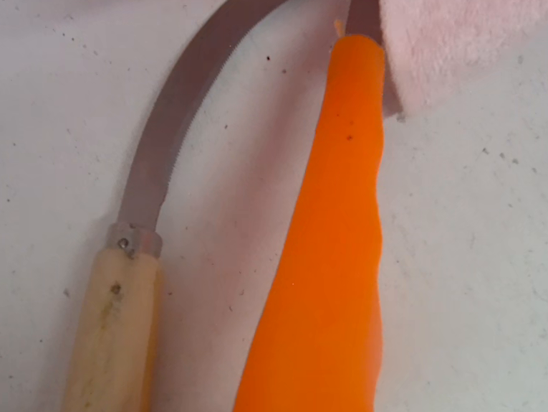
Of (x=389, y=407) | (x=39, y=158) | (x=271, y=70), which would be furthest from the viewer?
(x=271, y=70)

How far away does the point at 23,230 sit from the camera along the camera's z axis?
0.156 m

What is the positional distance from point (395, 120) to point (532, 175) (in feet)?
0.174

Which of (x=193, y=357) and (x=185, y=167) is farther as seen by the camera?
(x=185, y=167)

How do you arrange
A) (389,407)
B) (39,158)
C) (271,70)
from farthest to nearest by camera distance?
1. (271,70)
2. (39,158)
3. (389,407)

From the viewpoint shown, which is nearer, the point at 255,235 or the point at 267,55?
the point at 255,235

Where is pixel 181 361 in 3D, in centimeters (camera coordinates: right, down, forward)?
(-2.8, 4.5, 14.3)

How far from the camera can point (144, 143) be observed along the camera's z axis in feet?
0.549

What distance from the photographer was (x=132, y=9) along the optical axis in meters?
0.193

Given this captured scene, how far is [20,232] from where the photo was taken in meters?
0.156

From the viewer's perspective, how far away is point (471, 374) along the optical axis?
14.8 centimetres

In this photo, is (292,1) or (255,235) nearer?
(255,235)

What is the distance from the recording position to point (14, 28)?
0.609 ft

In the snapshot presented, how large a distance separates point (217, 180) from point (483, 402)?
110 mm

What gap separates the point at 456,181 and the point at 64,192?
13.6cm

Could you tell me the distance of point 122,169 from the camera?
0.547 feet

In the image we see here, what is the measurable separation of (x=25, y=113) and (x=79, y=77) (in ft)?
0.072

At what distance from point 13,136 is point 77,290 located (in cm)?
5.7

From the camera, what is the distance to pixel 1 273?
0.150 m

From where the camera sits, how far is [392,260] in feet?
0.528

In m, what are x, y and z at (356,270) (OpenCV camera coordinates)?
(0.018, 0.014, 0.105)

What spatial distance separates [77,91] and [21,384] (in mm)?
95

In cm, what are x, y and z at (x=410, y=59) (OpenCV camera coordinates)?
(4.4, -4.3, 16.2)
